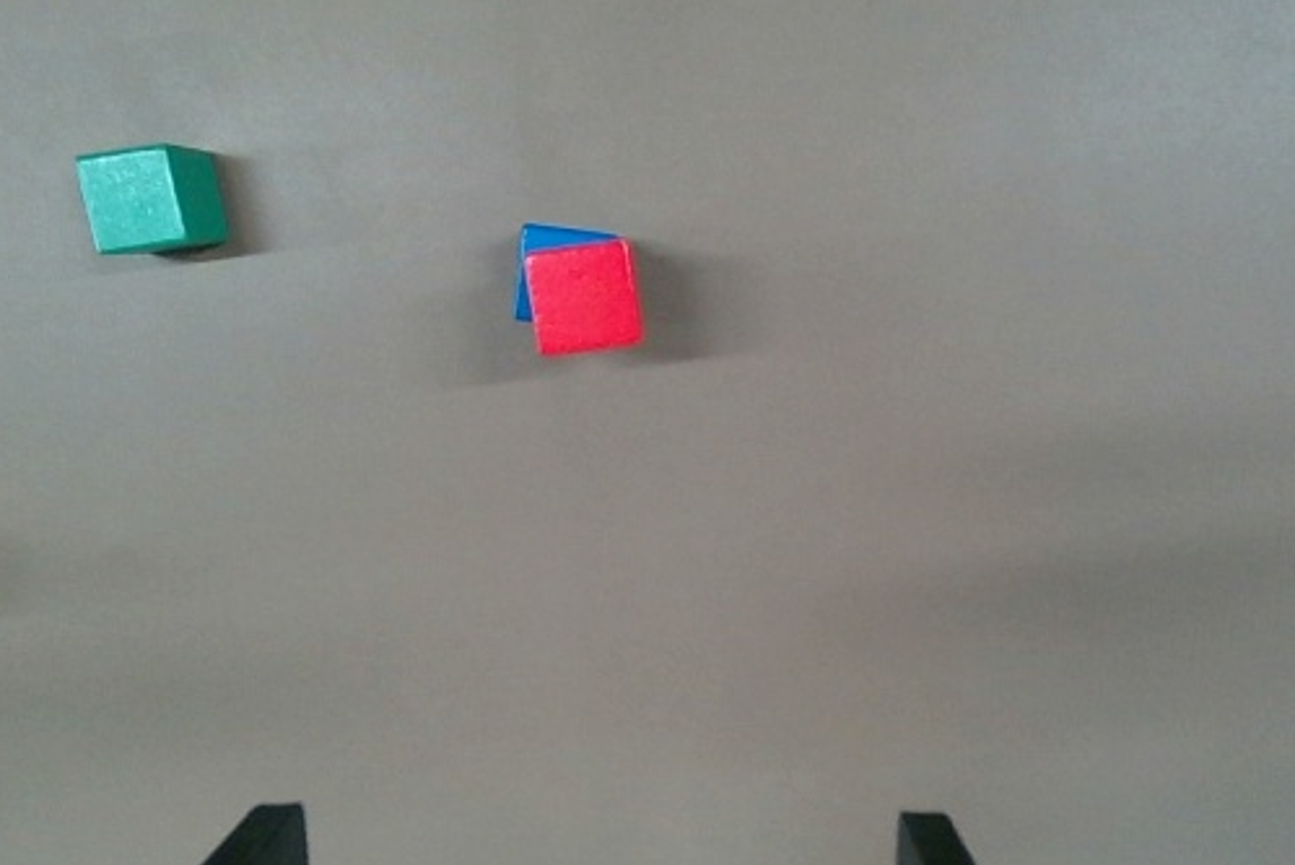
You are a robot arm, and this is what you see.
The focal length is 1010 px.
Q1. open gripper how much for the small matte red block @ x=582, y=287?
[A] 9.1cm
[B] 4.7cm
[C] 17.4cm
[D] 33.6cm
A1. [B] 4.7cm

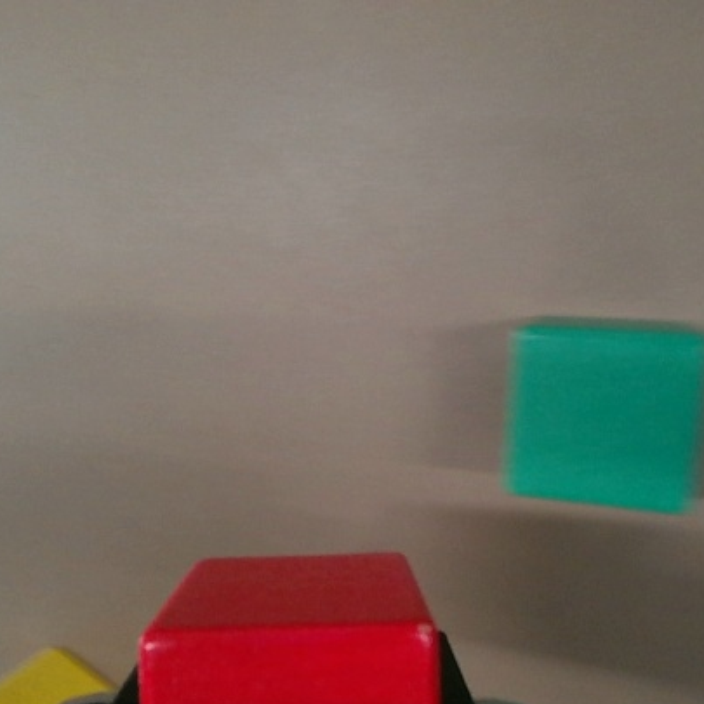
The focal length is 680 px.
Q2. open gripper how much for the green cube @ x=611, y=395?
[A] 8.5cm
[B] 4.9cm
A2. [B] 4.9cm

